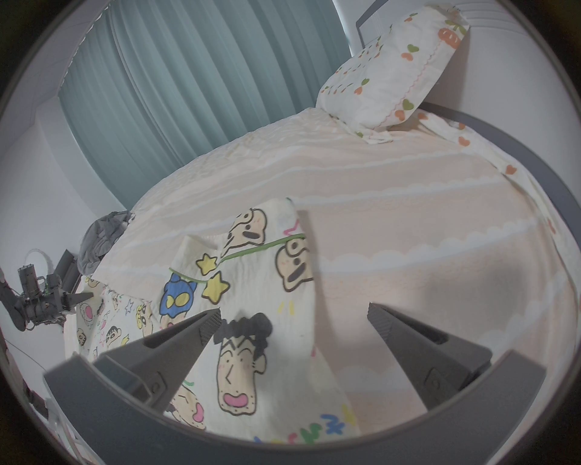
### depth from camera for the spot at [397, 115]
21.0 centimeters.

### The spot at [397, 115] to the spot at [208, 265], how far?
37.7 centimeters.

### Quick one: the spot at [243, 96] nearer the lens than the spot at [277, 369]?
No.

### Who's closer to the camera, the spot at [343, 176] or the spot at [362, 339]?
The spot at [362, 339].

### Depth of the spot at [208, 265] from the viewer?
13.8 centimeters.

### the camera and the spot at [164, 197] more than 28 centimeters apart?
Yes.

